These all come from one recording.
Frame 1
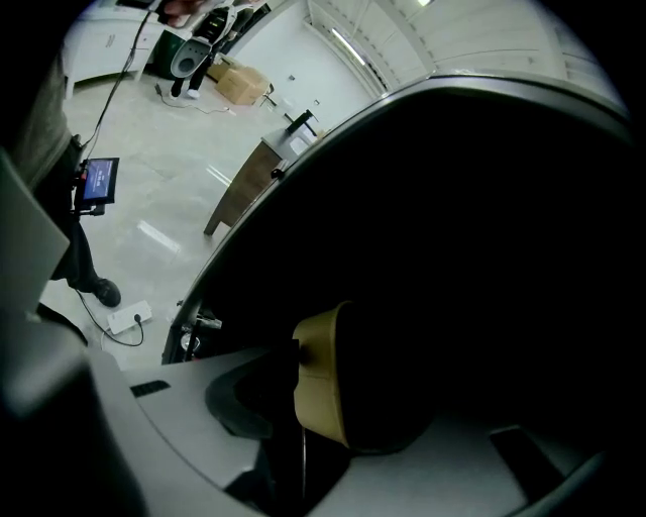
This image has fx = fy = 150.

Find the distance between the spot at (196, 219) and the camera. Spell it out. Thirty-six inches.
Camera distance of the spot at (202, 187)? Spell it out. Forty inches.
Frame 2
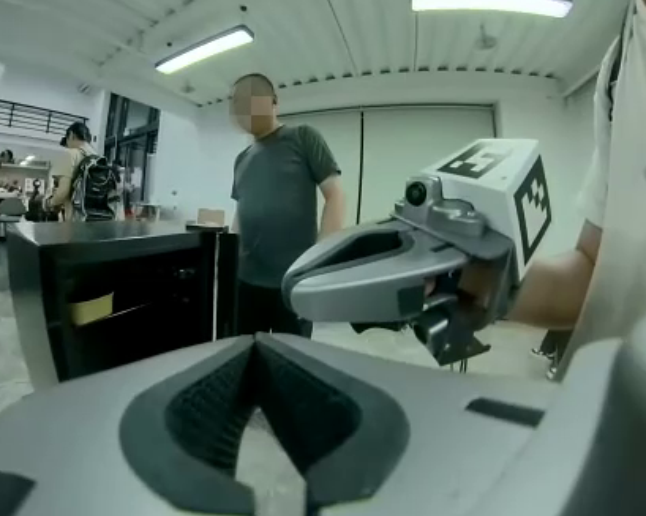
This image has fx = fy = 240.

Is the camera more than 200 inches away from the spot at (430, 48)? No.
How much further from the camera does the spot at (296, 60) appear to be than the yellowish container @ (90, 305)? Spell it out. Eighty-one inches.
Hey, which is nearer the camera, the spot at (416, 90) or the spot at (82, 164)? The spot at (82, 164).
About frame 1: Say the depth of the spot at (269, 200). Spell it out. Three inches.
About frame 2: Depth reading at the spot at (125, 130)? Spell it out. One hundred thirty-nine inches.
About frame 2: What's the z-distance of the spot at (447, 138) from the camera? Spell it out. One hundred nineteen inches.
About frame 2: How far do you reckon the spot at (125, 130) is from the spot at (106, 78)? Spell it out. Ninety-one inches.
